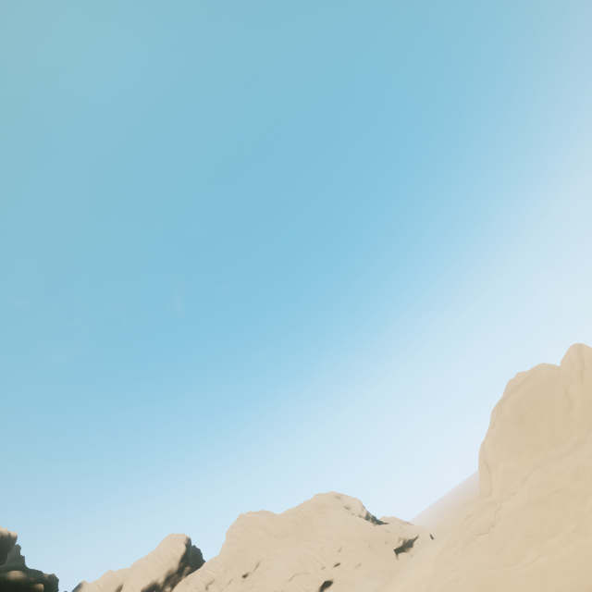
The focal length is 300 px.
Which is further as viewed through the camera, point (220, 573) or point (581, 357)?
point (220, 573)

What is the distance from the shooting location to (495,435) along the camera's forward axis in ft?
58.3

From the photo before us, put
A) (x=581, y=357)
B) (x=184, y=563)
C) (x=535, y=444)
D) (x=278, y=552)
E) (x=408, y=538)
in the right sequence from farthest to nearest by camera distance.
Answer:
(x=184, y=563) → (x=278, y=552) → (x=408, y=538) → (x=535, y=444) → (x=581, y=357)

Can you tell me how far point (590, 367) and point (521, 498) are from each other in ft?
23.9

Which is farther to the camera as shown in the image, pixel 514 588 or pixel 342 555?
pixel 342 555

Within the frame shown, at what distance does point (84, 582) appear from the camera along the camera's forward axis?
77.4 meters

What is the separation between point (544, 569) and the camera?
11.8 meters

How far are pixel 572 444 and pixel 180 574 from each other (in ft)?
308

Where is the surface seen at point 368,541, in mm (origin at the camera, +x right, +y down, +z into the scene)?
(13523, 45737, 55125)

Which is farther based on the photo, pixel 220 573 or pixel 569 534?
pixel 220 573

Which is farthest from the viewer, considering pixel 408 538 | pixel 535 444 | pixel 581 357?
pixel 408 538

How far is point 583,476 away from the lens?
1254 centimetres

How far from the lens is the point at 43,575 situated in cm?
2402

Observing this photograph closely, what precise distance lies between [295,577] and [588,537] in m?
61.5

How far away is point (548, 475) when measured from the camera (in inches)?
545

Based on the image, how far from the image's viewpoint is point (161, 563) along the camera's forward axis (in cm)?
7238

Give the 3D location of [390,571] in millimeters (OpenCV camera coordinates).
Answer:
(15825, 45932, 49406)

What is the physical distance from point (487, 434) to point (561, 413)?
425cm

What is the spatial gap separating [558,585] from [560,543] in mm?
1460

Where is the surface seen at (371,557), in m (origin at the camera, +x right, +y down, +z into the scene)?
(13.63, 47.26, 53.53)

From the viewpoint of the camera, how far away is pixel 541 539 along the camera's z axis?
12.7 m

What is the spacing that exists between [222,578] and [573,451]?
7676 centimetres

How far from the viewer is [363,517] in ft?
215
